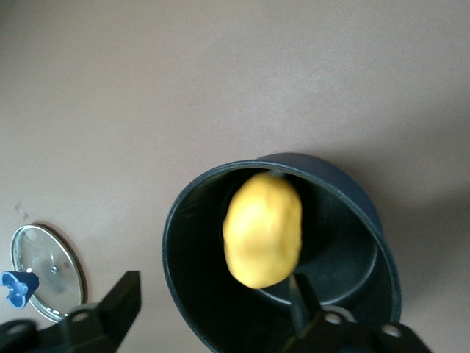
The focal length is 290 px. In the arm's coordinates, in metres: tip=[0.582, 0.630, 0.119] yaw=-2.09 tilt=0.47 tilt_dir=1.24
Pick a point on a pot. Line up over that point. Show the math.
Pot: at (184, 243)
Going straight down, the gripper lands at: (246, 251)
Gap right in the image: about -0.065 m
Gap up in the image: about -0.012 m (as if seen from straight overhead; perspective puts the point's pixel above the landing spot)
Image right, in the arm's axes = (cos(yaw), sin(yaw)) = (cos(-2.09), sin(-2.09)) = (-0.496, -0.868)
Image up, in the arm's axes = (-sin(yaw), cos(yaw)) = (0.868, -0.496)
Move = gap right * image right + gap up * image up = -0.065 * (-0.496, -0.868) + (-0.012) * (0.868, -0.496) = (0.022, 0.062) m
New position = tip + move = (0.582, 0.630) + (0.022, 0.062) = (0.604, 0.692) m
Distance to move = sqrt(0.022^2 + 0.062^2) = 0.066 m
Lined up before the move (within 0.02 m)? 0.066 >= 0.02, so no
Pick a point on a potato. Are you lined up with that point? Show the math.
Potato: at (263, 229)
Going straight down, the gripper lands at: (246, 251)
Gap right in the image: about 0.010 m
Gap up in the image: about 0.017 m
Image right, in the arm's axes = (cos(yaw), sin(yaw)) = (cos(-2.09), sin(-2.09)) = (-0.496, -0.868)
Image up, in the arm's axes = (-sin(yaw), cos(yaw)) = (0.868, -0.496)
Move = gap right * image right + gap up * image up = 0.010 * (-0.496, -0.868) + 0.017 * (0.868, -0.496) = (0.010, -0.017) m
New position = tip + move = (0.582, 0.630) + (0.010, -0.017) = (0.592, 0.613) m
Distance to move = sqrt(0.010^2 + (-0.017)^2) = 0.01972 m
Lined up (within 0.02 m)? 0.01972 < 0.02, so yes
